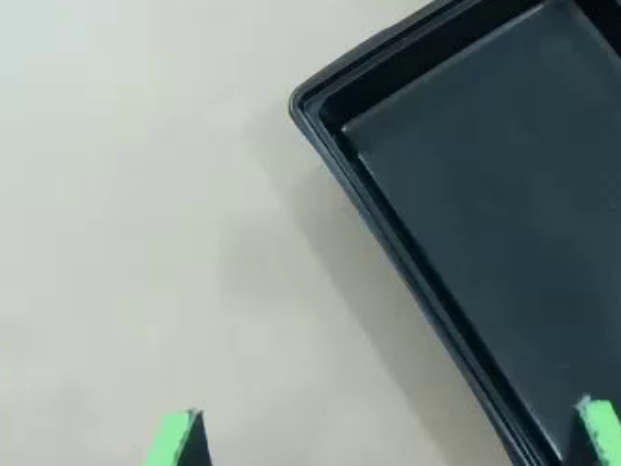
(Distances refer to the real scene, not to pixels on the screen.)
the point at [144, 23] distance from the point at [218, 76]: 2.0 inches
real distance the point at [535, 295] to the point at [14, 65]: 10.8 inches
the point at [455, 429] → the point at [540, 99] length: 5.3 inches
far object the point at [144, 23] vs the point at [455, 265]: The point at [144, 23]
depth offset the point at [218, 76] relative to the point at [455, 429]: 1.7 inches
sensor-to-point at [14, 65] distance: 12.7 inches
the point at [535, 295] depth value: 9.8 inches
